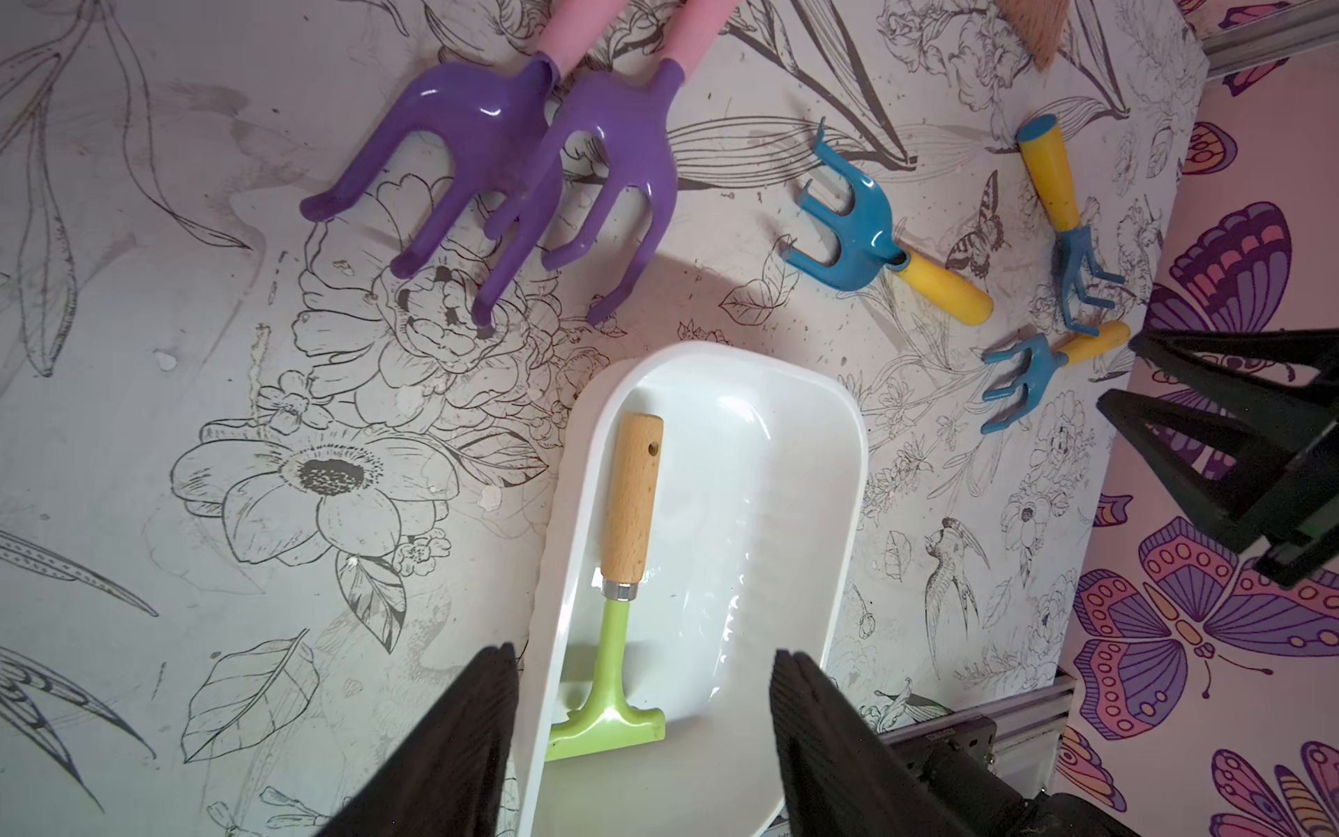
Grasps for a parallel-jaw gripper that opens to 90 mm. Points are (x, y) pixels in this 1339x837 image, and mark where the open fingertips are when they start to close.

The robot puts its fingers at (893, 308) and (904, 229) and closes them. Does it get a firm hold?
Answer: Yes

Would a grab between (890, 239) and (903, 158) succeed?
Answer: No

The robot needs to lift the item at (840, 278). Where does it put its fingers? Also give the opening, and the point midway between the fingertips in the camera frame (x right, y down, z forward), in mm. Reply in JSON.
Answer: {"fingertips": [[884, 302], [907, 227]], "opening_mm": 51, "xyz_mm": [175, -96, 329]}

